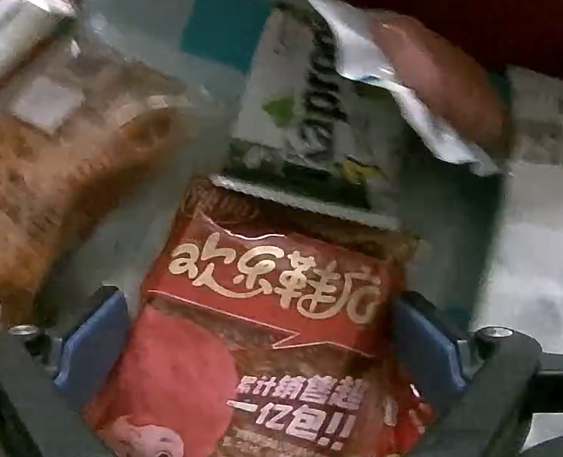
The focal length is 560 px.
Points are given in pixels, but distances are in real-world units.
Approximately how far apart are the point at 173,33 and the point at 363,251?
117 millimetres

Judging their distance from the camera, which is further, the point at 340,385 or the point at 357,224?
the point at 357,224

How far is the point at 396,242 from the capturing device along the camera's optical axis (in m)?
0.17

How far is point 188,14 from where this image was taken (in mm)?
218

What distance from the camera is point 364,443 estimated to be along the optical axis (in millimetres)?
139

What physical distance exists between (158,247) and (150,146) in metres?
0.03

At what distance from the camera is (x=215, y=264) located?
6.28 inches

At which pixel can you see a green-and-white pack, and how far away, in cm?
(312, 124), 18.4 cm

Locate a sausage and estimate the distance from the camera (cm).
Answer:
(441, 78), 16.3 cm

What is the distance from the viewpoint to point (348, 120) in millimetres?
185

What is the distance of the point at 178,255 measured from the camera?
0.527ft

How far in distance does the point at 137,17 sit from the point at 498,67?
150 mm

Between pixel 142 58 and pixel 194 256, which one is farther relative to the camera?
pixel 142 58

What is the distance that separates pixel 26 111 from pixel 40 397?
0.14 metres

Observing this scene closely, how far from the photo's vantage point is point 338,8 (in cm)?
16.5

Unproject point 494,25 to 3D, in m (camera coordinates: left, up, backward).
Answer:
(-0.082, 0.075, -0.196)

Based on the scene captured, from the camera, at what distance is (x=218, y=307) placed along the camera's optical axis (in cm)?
15.1

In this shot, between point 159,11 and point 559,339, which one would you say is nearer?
point 559,339

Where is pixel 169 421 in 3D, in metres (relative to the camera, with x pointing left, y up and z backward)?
(0.026, -0.047, -0.130)
